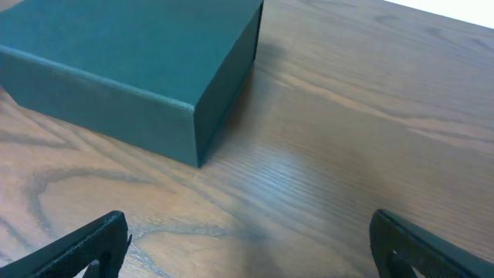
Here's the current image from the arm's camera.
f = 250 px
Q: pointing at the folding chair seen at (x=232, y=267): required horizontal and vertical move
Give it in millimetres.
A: Can't see any folding chair
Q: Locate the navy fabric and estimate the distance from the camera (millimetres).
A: Not in frame
